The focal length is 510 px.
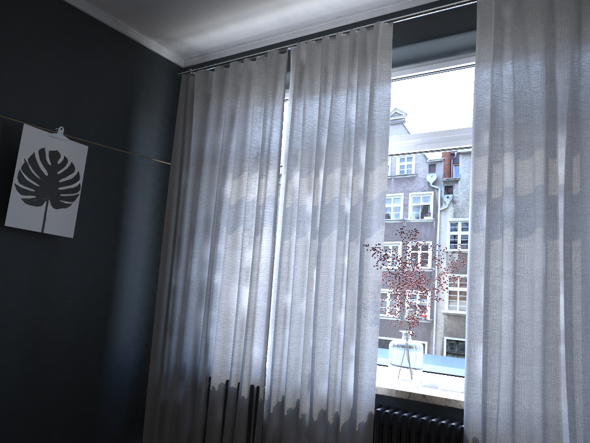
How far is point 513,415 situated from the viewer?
213 centimetres

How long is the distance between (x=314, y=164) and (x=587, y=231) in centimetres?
142

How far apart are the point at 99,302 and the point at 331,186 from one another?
1691 mm

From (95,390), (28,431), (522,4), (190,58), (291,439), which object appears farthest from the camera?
(190,58)

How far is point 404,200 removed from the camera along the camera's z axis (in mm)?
2999

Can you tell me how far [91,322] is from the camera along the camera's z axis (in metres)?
3.24

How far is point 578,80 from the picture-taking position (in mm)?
2191

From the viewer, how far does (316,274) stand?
2.76 metres

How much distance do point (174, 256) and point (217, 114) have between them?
990 millimetres

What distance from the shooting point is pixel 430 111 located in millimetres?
2996

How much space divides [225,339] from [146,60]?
2047 millimetres

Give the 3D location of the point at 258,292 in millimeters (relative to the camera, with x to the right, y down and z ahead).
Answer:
(-217, 374, 3035)

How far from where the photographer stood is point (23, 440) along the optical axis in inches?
113

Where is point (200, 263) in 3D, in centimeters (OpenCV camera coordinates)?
(-61, 22, 327)

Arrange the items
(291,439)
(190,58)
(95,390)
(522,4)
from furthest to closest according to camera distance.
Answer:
1. (190,58)
2. (95,390)
3. (291,439)
4. (522,4)

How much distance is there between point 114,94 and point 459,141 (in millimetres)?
2232

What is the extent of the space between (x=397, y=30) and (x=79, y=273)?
241 cm

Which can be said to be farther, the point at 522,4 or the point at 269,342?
the point at 269,342

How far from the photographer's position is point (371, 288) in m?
2.60

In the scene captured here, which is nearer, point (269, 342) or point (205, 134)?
point (269, 342)

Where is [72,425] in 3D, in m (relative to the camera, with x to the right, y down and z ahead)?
(-1.36, 1.20, 3.13)

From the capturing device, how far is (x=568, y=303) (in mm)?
2072

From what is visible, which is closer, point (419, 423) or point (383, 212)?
point (419, 423)
